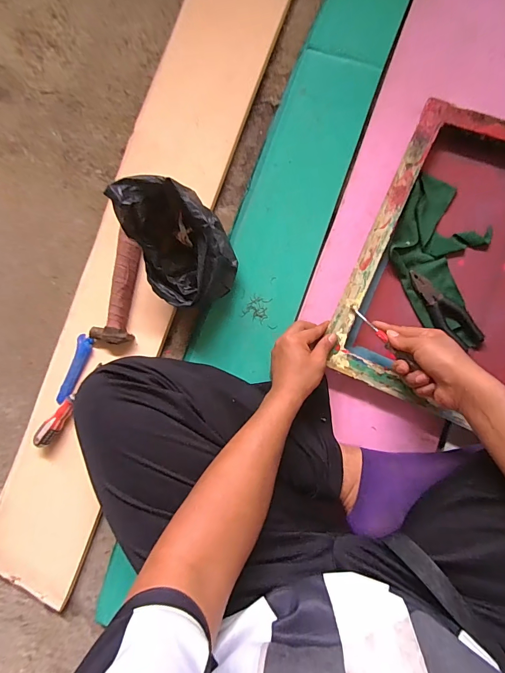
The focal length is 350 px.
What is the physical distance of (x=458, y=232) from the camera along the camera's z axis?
1.786ft

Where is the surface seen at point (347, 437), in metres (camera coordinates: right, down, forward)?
(0.153, 0.160, 0.569)

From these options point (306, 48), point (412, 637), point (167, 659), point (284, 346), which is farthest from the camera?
point (306, 48)

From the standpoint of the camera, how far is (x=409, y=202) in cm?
55.1

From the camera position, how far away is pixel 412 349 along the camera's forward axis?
1.504ft

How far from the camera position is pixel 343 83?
1.929 ft

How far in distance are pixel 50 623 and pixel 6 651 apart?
0.10 m

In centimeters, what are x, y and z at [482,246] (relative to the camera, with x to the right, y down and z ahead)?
(36.5, -14.4, 53.7)

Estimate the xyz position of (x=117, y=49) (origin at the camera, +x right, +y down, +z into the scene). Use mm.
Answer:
(-264, -565, 678)

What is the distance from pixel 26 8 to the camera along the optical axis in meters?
0.70

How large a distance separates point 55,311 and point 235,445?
46.8 cm

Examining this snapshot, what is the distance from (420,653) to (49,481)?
2.034 ft

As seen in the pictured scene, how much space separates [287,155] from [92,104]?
1.382 feet

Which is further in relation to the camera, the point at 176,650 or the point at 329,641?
the point at 329,641

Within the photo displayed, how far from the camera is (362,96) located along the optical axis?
1.924 feet

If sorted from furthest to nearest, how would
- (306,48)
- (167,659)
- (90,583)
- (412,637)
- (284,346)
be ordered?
1. (90,583)
2. (306,48)
3. (284,346)
4. (412,637)
5. (167,659)

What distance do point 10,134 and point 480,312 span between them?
0.95m

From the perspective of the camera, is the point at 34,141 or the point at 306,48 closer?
the point at 306,48

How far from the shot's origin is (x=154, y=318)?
0.65 meters

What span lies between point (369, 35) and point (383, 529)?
2.601 ft

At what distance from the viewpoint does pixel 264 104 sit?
627mm

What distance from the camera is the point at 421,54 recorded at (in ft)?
1.85

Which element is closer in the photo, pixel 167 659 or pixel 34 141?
pixel 167 659
